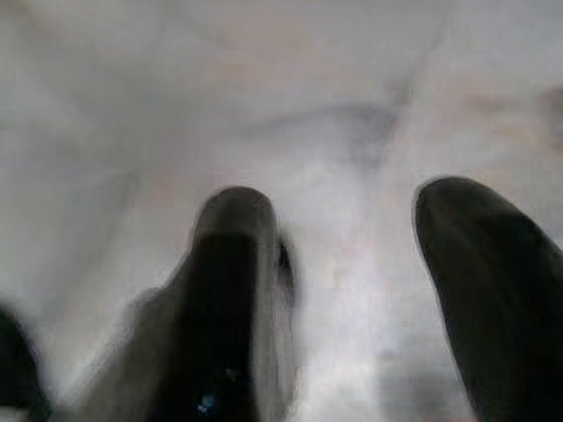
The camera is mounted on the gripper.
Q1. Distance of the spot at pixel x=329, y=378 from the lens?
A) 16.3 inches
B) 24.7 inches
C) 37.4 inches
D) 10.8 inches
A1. B) 24.7 inches

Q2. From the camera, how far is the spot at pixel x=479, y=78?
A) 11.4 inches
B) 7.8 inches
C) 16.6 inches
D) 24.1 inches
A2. D) 24.1 inches

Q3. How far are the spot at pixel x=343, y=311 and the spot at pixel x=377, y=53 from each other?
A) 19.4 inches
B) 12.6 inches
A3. B) 12.6 inches

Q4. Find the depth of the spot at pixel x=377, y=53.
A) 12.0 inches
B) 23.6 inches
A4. B) 23.6 inches

